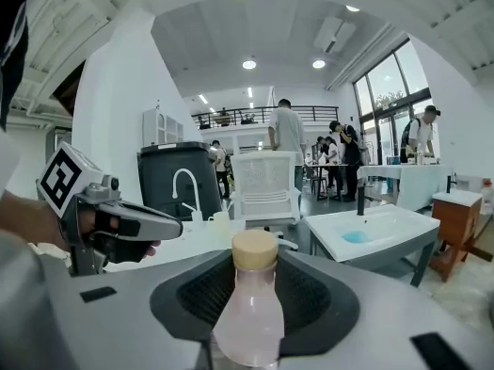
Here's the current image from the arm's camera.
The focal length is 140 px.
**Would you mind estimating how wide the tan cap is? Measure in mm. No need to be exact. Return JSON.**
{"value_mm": 32}

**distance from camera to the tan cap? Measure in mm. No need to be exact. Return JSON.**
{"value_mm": 97}

